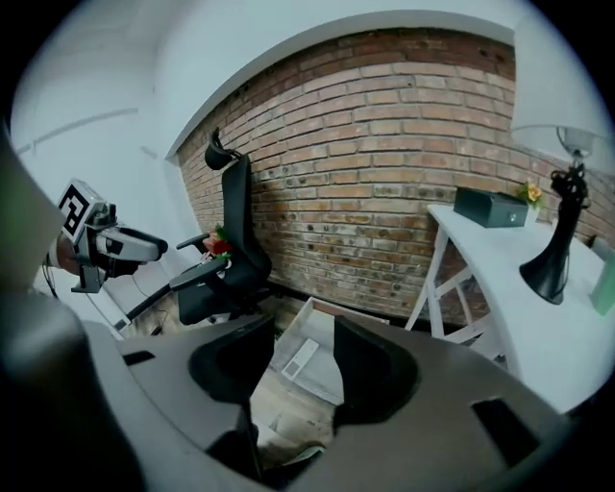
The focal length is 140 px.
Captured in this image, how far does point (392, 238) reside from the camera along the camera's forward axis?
1.873ft

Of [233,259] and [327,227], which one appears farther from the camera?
[233,259]

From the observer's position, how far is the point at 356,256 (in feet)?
2.30

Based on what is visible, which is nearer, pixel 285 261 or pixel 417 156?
pixel 417 156

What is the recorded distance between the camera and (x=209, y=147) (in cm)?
61.4

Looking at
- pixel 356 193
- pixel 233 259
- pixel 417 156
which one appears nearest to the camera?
pixel 417 156

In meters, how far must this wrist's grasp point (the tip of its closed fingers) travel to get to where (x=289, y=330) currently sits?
0.47

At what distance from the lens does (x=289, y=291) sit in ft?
3.66

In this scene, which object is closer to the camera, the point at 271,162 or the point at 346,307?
the point at 271,162

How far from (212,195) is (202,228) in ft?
2.07

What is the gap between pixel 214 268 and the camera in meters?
0.48

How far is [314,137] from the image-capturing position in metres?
0.53

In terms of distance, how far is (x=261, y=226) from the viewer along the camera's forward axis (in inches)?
36.71

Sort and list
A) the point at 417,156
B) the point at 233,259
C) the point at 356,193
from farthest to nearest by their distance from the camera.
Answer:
the point at 233,259 > the point at 356,193 > the point at 417,156

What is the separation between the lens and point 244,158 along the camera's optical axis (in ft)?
1.79

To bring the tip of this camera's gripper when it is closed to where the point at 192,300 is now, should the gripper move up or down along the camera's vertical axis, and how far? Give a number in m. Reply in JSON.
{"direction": "down", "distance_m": 0.222}

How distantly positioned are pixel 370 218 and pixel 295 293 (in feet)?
2.59

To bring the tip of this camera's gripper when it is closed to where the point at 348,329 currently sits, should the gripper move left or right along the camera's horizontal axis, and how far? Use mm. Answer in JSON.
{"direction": "right", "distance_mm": 32}

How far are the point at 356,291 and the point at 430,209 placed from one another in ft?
1.91

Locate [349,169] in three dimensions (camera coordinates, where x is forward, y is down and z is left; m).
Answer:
(0.533, -0.303, -0.173)

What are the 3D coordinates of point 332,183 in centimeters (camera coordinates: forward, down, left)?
(59.1, -26.6, -11.4)

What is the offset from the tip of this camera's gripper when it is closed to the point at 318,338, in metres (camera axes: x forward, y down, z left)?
(0.382, 0.298, -0.053)

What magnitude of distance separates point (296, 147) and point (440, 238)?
66.4cm

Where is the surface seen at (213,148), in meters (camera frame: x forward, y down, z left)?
(0.488, -0.410, 0.391)

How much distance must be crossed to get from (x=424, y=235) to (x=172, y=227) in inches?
85.94

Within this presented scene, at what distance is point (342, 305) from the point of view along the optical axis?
916mm

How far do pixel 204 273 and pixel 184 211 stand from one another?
1.47m
